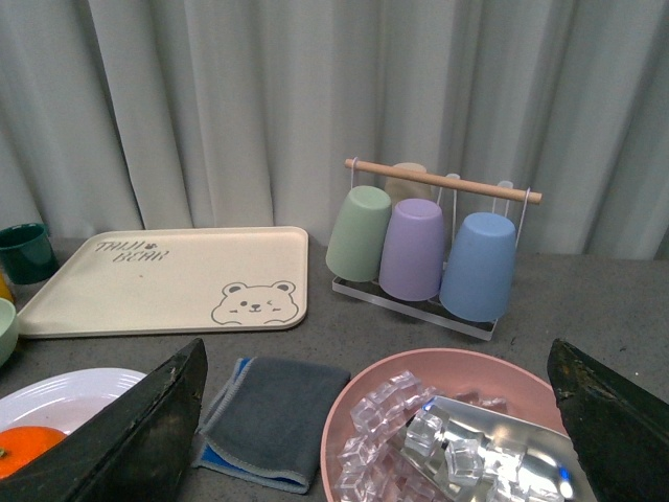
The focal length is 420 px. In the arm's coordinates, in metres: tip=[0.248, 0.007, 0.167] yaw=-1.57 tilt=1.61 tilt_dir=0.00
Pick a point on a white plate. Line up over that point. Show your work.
White plate: pixel (61, 402)
Where the gripper would land: below the image
Offset right in the image ≈ -0.287 m
Offset up in the image ≈ 0.216 m
Image right, in the arm's axes = (cos(yaw), sin(yaw)) = (cos(-1.57), sin(-1.57)) = (0.001, -1.000)
Image up, in the arm's axes = (-sin(yaw), cos(yaw)) = (1.000, 0.001)
Move = offset right · image right + offset up · image up = -0.287 · (0.001, -1.000) + 0.216 · (1.000, 0.001) = (0.216, 0.287) m
Goal = tip + move = (0.248, 0.007) + (0.216, 0.287) = (0.464, 0.294) m
Distance to move = √(0.216² + 0.287²) = 0.359 m
Already lined up (within 0.02 m)? 0.359 ≥ 0.02, so no
